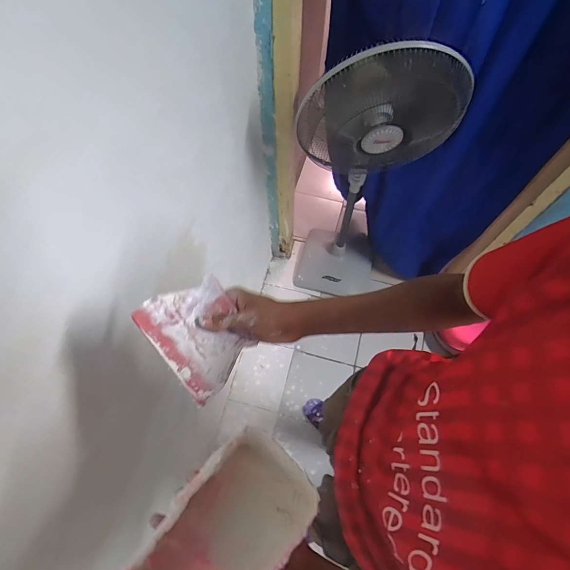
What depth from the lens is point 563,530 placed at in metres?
0.193

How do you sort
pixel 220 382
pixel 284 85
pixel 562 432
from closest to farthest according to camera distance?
pixel 562 432 < pixel 220 382 < pixel 284 85

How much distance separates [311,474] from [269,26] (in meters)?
1.608

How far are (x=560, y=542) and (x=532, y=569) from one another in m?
0.027

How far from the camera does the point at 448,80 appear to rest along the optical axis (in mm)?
833

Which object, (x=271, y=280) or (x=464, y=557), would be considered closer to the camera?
(x=464, y=557)

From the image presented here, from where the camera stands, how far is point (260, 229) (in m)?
1.802

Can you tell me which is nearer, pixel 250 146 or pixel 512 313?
pixel 512 313

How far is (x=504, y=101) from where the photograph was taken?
43.49 inches

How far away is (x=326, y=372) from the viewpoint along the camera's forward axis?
1676 millimetres

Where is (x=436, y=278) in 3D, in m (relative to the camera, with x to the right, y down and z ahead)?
(0.211, -0.008, 0.476)

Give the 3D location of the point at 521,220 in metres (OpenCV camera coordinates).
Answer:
(0.920, -0.250, 1.336)

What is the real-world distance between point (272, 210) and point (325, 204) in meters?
0.745

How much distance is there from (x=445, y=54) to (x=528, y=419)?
864 millimetres

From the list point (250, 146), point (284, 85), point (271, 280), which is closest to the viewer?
point (284, 85)

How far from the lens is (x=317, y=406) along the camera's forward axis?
1.623 meters

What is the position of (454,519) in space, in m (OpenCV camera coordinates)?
(0.138, 0.193, 0.277)

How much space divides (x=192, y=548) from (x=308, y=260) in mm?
1703

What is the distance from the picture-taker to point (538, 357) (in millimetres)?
235

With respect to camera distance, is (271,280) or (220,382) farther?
(271,280)

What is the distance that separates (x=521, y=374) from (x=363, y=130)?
35.23 inches

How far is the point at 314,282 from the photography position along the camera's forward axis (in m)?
1.947

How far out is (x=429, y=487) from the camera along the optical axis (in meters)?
0.313
